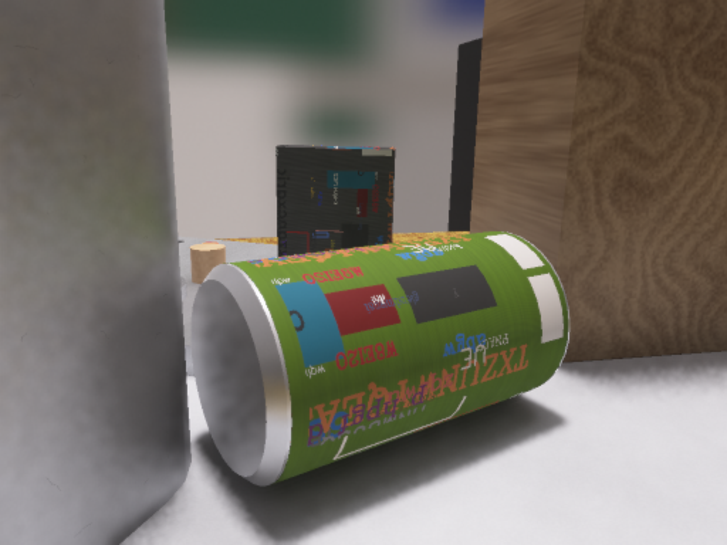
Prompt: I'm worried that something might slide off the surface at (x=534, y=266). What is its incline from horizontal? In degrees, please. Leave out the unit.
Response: 41

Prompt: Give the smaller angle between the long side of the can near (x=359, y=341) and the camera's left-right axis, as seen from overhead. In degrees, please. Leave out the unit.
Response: 35

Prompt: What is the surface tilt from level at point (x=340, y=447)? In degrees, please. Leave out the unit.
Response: 59

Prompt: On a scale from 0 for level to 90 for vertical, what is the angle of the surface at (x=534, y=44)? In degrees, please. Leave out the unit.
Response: 90

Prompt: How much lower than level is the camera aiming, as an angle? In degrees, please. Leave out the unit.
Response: 14

